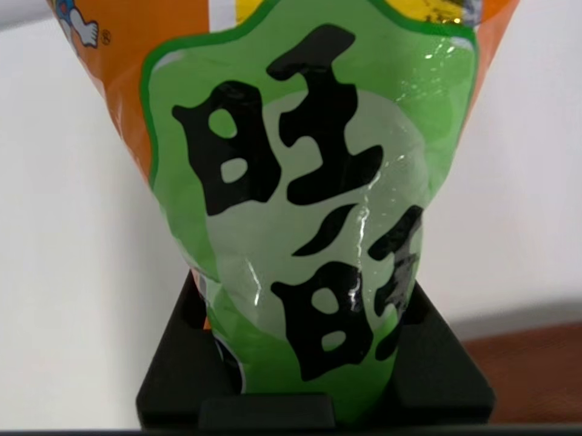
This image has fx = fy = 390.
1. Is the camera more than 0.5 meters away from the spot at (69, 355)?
no
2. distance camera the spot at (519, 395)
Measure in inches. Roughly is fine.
about 10 inches
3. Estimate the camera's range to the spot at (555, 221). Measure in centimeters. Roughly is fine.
about 29 centimeters
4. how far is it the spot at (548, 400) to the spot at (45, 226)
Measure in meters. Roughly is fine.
about 0.39 meters
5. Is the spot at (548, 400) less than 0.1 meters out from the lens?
no
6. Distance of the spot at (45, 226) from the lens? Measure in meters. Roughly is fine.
about 0.31 meters
